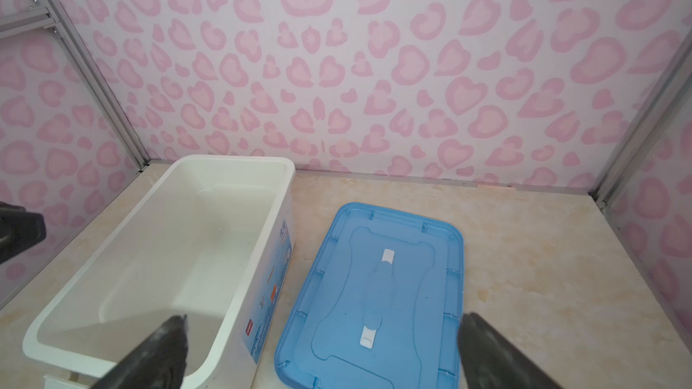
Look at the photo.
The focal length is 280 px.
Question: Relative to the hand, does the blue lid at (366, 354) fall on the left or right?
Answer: Right

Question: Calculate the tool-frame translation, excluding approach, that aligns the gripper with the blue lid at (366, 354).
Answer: 68mm to the right, 311mm down

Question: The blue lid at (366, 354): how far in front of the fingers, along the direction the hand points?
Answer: 184mm

